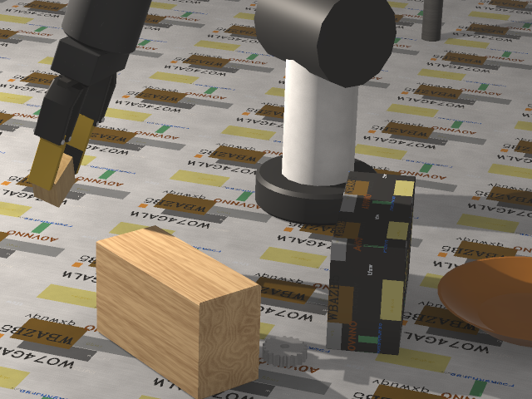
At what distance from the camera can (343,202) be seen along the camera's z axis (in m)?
1.426

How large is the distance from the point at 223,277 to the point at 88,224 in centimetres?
35.3

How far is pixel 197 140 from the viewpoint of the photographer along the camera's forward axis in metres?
1.862

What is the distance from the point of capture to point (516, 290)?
1491 millimetres

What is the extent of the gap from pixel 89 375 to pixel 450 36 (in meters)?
1.138

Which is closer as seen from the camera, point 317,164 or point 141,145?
point 317,164

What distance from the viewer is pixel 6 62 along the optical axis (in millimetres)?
2123

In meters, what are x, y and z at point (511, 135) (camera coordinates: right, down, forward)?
(0.301, -0.079, 1.915)

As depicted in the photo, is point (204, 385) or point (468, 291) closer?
point (204, 385)

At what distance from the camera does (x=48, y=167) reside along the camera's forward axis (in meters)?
1.447

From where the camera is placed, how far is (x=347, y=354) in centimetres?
137.1

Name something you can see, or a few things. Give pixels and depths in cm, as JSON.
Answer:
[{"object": "gear", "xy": [284, 352], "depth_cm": 134.9}, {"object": "block", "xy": [178, 311], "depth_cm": 128.0}]

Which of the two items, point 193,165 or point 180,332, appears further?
point 193,165

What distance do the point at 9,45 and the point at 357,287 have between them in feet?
3.271

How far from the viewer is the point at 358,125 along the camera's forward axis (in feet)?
6.338

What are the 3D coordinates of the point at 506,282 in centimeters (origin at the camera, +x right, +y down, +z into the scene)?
(23.0, 7.9, 149.7)

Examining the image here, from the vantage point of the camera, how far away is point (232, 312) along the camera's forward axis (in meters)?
1.279

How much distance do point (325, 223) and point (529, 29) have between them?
2.776ft
